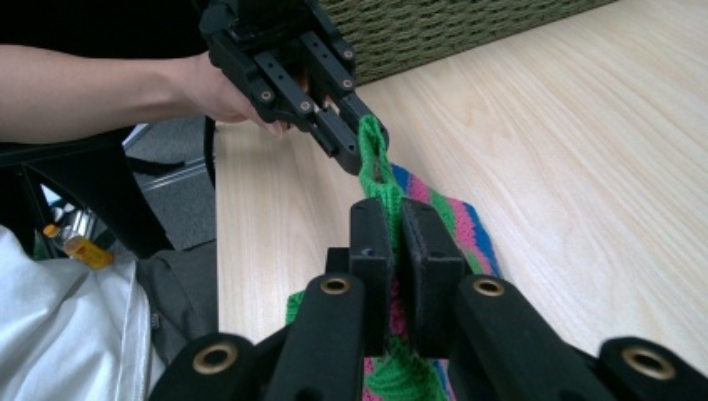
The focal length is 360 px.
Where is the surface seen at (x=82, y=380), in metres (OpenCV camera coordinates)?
(-0.217, 0.144, 0.289)

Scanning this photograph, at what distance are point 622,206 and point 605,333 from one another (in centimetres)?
9.1

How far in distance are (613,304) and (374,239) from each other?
0.656ft

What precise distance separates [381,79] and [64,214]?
1299mm

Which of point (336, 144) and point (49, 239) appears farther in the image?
point (49, 239)

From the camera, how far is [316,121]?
204 millimetres

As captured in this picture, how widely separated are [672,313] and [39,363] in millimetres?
444

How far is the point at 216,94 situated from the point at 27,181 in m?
1.26

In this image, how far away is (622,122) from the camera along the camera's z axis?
0.28 meters

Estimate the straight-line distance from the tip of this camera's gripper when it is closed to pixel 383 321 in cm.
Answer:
4.0

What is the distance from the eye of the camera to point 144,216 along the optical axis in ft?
1.71

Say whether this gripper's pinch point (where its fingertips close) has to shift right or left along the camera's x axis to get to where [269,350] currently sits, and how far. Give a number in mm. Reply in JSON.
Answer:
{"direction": "left", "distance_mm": 23}

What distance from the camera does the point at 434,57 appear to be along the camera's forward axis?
1.251 ft

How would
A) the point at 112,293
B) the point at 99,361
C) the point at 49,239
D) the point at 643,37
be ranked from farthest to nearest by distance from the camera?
the point at 49,239 > the point at 112,293 > the point at 643,37 > the point at 99,361

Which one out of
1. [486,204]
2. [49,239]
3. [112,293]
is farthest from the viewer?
[49,239]

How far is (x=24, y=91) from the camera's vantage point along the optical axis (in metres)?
0.31

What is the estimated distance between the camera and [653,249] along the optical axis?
22.1cm

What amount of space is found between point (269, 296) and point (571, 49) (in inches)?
14.04

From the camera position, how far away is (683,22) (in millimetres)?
335

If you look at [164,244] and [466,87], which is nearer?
[466,87]

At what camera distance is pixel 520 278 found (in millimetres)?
230

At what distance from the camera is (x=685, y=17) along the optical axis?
0.34 m

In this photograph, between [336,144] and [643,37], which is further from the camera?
[643,37]

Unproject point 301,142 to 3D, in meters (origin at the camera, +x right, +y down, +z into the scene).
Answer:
(-0.051, -0.056, 0.355)

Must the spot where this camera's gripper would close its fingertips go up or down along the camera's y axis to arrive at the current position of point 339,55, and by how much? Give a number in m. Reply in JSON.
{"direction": "up", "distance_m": 0.096}

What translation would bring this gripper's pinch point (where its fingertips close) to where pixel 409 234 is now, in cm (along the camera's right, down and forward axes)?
(0.5, 0.2, -2.5)

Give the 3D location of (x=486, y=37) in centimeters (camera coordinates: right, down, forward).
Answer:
(13.9, -17.0, 37.8)
